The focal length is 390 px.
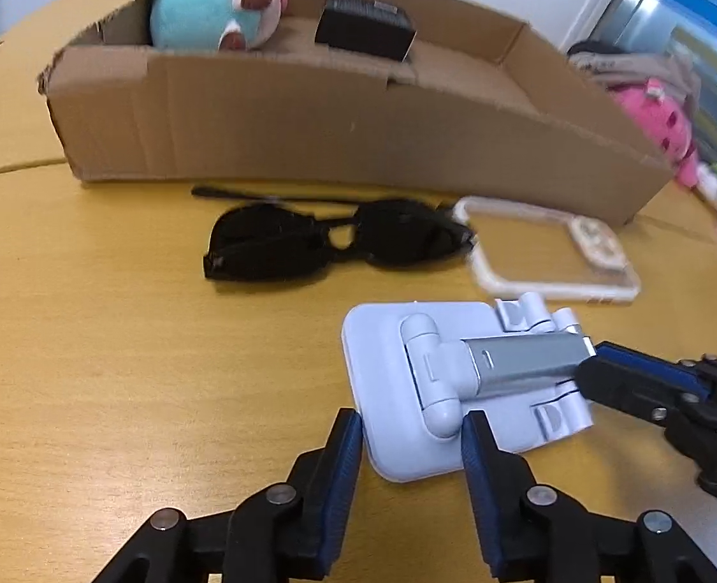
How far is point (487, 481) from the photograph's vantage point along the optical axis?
0.08 metres

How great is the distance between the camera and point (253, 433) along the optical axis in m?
0.14

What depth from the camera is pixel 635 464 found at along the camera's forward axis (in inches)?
6.30

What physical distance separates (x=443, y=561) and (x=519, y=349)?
8.7 centimetres

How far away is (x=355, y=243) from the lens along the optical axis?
196mm

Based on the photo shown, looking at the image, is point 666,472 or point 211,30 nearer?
point 666,472

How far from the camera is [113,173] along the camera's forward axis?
0.18 metres

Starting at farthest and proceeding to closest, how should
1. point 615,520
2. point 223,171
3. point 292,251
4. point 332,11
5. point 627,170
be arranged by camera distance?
point 332,11 → point 627,170 → point 223,171 → point 292,251 → point 615,520

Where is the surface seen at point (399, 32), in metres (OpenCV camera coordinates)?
(0.033, -0.271, 0.342)

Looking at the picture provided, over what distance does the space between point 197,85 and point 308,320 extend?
118mm

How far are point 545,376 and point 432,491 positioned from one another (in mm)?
63

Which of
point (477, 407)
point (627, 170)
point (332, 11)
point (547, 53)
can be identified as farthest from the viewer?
point (547, 53)

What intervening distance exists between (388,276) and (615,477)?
0.16 meters

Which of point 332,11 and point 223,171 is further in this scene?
point 332,11

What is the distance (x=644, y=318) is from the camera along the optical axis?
234 mm

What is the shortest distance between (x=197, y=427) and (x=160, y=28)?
0.930 feet

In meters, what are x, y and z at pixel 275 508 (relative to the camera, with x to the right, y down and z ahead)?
(-0.019, 0.044, 0.071)

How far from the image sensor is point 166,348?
5.88 inches

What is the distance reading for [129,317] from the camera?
0.15 m

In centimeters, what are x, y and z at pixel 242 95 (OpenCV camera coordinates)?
(-5.4, -8.8, 15.6)

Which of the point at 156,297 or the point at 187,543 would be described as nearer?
the point at 187,543

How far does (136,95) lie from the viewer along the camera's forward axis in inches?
5.52

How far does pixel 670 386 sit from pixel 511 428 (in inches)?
2.56
